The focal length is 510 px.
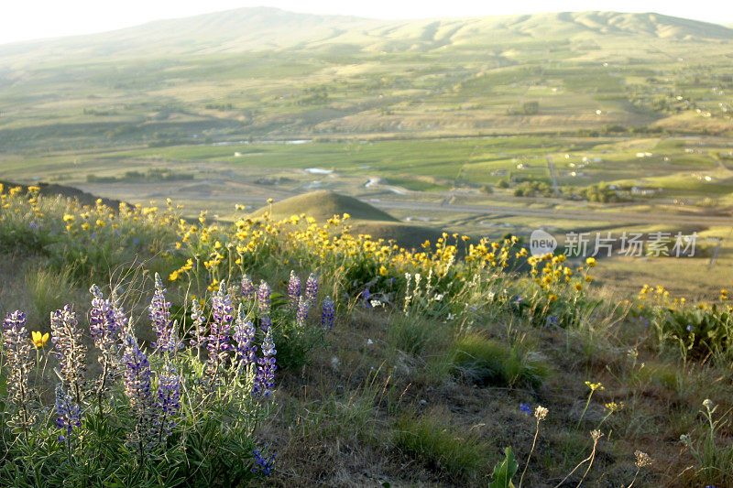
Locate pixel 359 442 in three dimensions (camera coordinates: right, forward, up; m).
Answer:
(-0.04, 2.75, -1.07)

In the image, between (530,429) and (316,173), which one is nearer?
(530,429)

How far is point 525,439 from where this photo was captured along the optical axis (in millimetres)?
3260

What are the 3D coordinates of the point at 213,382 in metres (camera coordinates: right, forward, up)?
(-0.63, 2.11, -0.57)

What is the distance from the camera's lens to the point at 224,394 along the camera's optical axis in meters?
2.18

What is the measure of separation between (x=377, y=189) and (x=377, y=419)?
49.1 m

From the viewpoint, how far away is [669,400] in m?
4.08

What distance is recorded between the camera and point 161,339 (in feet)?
6.99

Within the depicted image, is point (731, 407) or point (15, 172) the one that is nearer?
point (731, 407)

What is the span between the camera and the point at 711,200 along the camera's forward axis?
4750 centimetres

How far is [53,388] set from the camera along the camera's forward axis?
268 centimetres

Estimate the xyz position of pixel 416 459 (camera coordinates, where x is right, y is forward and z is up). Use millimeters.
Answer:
(270, 2768, -1165)

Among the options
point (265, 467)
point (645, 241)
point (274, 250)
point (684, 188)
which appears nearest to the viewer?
point (265, 467)

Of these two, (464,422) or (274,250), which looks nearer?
(464,422)

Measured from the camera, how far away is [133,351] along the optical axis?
5.59 ft

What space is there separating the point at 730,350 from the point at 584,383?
1.83m

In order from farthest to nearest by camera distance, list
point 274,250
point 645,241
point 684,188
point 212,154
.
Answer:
point 212,154 → point 684,188 → point 645,241 → point 274,250

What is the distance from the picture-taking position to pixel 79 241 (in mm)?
5449

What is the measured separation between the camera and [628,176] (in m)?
57.3

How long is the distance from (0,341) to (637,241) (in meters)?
34.9

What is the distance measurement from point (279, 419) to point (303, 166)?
62162 mm

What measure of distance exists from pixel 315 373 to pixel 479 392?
1.23 m

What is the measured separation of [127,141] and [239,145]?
15645mm
